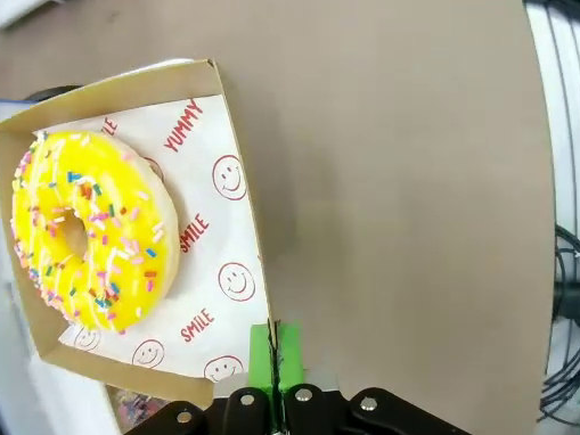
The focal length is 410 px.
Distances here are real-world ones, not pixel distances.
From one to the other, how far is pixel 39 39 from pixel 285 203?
0.320m

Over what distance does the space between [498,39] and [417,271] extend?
0.642 ft

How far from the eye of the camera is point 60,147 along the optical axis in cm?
15.6

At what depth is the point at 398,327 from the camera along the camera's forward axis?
327 mm

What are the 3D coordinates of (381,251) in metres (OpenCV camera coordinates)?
(0.072, 0.026, 0.320)

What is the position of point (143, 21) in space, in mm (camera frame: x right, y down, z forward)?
(-131, -179, 328)

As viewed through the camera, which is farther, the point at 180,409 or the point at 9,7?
the point at 9,7

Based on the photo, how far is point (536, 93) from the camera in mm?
273

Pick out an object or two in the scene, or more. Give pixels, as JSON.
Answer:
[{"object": "shallow square brown cardboard box", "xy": [225, 115]}, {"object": "yellow-iced ring donut", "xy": [95, 230]}]

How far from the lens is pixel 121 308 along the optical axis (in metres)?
0.158

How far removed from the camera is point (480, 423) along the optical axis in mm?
325

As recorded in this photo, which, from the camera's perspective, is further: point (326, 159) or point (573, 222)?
point (573, 222)

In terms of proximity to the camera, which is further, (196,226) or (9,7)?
(9,7)

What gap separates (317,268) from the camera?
333mm

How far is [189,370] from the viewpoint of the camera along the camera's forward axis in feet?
0.576

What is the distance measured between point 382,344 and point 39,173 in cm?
28.6

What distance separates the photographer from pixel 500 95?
0.917ft

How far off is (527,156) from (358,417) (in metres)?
0.272
